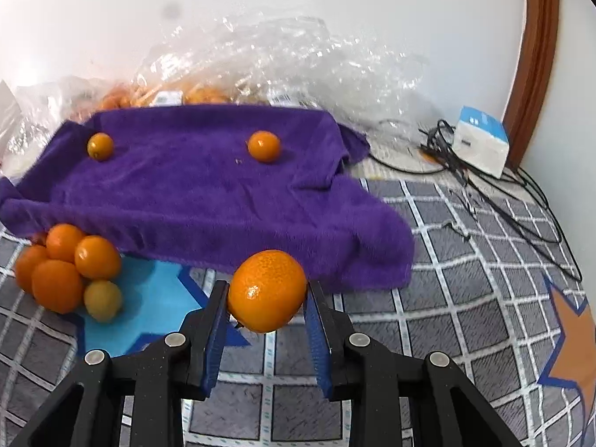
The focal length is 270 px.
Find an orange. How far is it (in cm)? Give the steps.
Pixel: (267, 288)
Endpoints: (239, 321), (294, 259)
Size in the image = √((294 − 239)² + (321 − 259)²) = 83 px
True size ≈ 3.4 cm
Depth = focal length × true size ÷ size in the image = 270 × 3.4 ÷ 83 = 11.1 cm
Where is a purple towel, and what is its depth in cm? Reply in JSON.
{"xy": [182, 193], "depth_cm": 23.3}
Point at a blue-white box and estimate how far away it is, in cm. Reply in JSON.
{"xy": [480, 143], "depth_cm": 27.7}
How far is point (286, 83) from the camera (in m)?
0.33
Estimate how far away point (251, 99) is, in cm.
32.7
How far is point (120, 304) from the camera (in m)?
0.15
